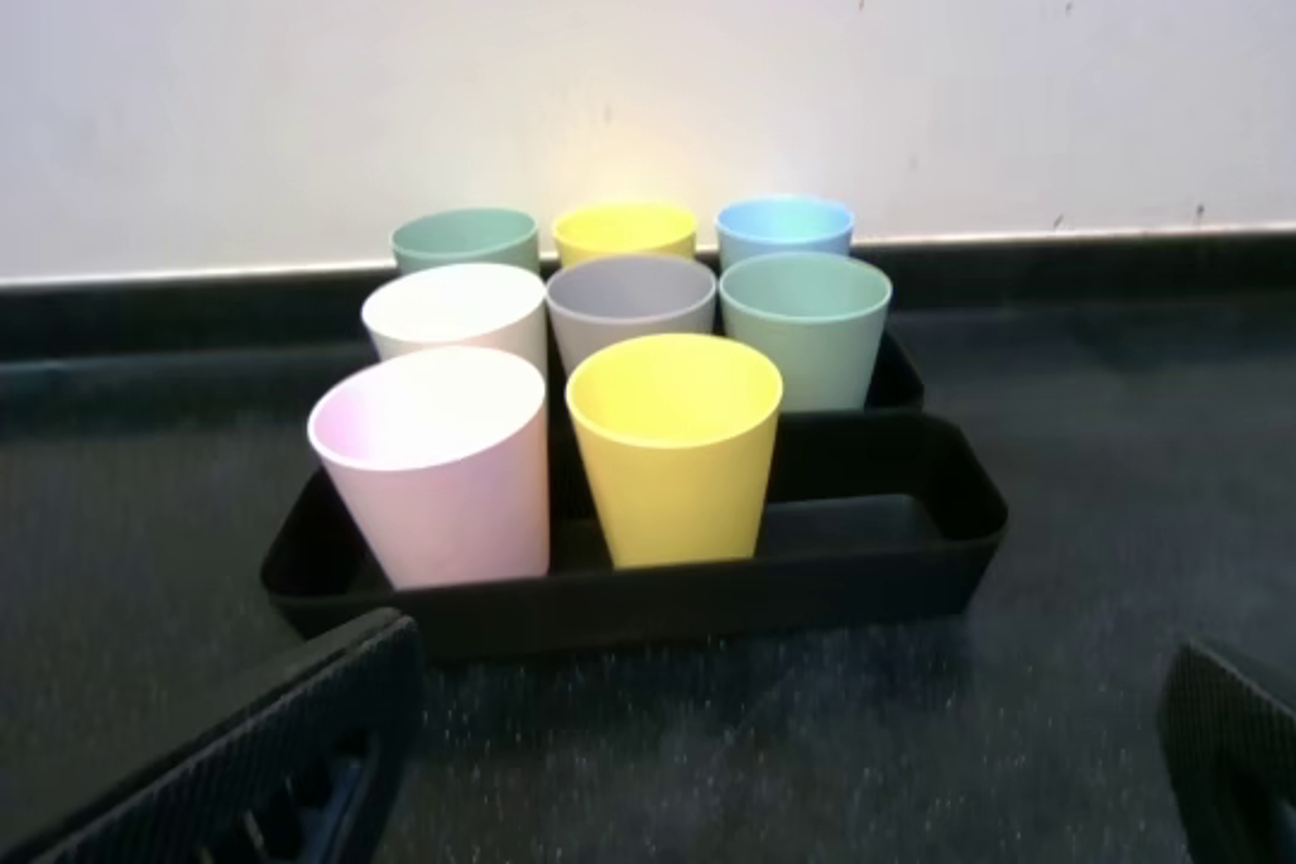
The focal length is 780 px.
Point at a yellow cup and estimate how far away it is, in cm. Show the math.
Position in the image: (675, 394)
Edges: (669, 333), (688, 561)
Span in the image = sqrt((688 - 669)^2 + (561 - 333)^2) = 229 px
Physical span: about 8.8 cm
Depth = focal length * physical span / span in the image = 780 * 8.8 / 229 = 30.0 cm
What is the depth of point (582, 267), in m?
0.368
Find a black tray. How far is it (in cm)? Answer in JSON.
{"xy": [889, 512], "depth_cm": 34.8}
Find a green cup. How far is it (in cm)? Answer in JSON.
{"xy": [802, 298], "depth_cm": 37.5}
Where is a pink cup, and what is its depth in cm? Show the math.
Position in the image: (428, 423)
Edges: (420, 350), (444, 584)
Span in the image = sqrt((444 - 420)^2 + (584 - 350)^2) = 235 px
Physical span: about 8.7 cm
Depth = focal length * physical span / span in the image = 780 * 8.7 / 235 = 28.9 cm
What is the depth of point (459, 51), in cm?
40.9
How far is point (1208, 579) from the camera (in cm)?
31.6
